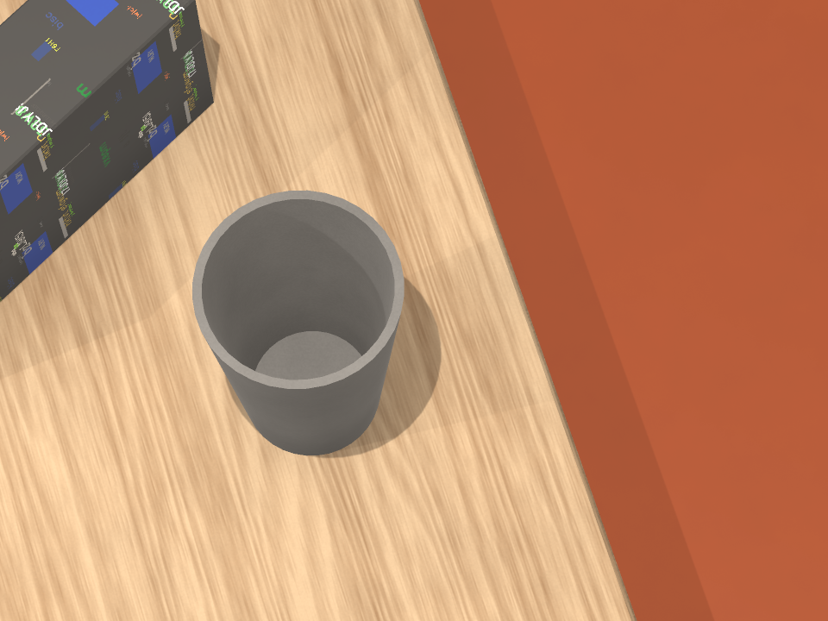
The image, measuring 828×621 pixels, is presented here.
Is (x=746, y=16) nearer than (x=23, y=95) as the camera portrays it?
No

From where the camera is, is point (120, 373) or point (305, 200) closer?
point (305, 200)

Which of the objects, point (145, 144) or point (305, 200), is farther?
point (145, 144)

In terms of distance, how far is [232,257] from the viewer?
1.039m

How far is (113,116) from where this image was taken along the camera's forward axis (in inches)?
42.62

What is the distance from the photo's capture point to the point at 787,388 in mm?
2080

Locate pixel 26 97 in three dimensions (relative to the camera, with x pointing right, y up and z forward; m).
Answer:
(-0.126, 0.069, 1.055)

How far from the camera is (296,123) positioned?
1144 millimetres

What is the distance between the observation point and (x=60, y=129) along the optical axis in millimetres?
1056

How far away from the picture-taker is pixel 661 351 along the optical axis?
208.9cm

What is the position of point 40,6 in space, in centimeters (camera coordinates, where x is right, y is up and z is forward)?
(-12.3, 10.0, 106.6)

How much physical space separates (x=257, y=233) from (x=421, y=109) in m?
0.127

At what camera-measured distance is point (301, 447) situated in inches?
42.85

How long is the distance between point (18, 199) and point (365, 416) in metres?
0.135

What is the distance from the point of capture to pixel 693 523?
205.0 cm

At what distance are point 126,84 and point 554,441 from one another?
0.618 feet

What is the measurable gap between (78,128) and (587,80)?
1.116 metres
